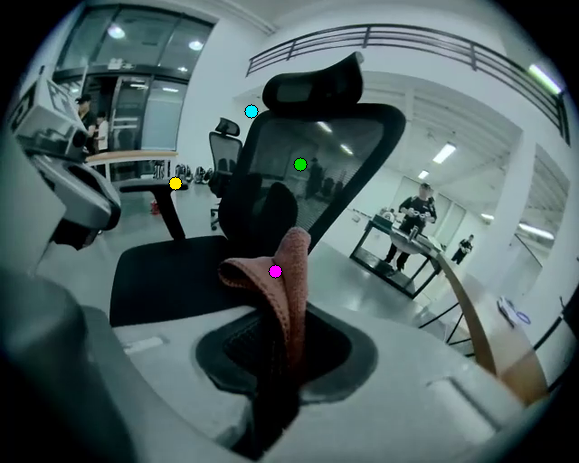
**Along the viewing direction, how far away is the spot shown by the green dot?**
approximately 11.8 inches

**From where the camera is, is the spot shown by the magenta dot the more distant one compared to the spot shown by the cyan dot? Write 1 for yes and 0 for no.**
0

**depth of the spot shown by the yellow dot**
approximately 14.9 inches

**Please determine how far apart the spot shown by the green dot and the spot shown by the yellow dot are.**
approximately 17.1 inches

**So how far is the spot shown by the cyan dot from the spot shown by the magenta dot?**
approximately 188.6 inches

